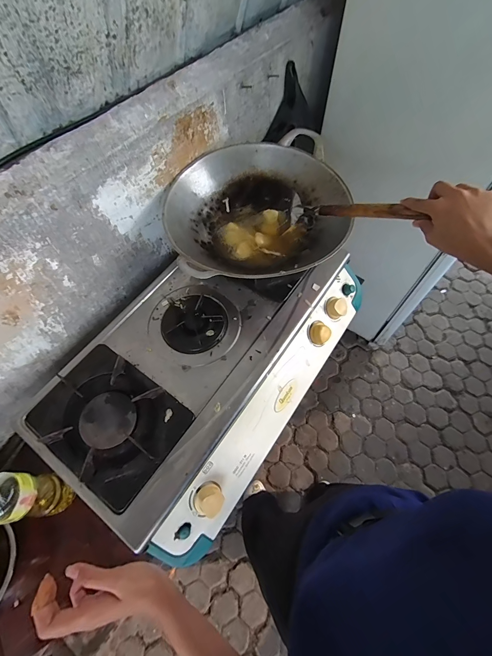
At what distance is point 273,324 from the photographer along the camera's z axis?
0.64 metres

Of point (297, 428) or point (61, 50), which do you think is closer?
point (61, 50)

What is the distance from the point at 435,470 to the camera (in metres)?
1.29

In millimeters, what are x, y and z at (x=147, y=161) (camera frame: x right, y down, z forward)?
(-189, -321, 578)

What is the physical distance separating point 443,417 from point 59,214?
1.64m

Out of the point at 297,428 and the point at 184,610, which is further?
the point at 297,428

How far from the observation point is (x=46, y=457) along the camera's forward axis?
517 millimetres

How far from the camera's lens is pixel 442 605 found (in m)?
0.27

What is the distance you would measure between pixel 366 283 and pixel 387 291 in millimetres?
93

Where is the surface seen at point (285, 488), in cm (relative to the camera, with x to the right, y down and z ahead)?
(16.4, 67.1, 125.9)

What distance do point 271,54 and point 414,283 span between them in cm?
89.9

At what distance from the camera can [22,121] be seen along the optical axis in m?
0.49

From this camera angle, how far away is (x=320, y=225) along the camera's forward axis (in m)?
0.65

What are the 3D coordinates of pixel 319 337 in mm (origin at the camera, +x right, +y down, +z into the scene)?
(167, 22, 689)

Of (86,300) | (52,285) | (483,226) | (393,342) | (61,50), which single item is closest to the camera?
(483,226)

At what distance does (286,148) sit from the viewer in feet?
2.20

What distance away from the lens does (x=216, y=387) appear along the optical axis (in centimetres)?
57.7

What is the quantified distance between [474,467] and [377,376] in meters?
0.52

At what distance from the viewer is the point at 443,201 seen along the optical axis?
1.245 feet

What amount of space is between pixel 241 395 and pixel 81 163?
1.576 feet

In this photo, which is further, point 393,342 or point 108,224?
point 393,342

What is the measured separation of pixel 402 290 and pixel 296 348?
0.81 metres

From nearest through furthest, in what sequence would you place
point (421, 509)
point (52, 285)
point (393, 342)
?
point (421, 509), point (52, 285), point (393, 342)
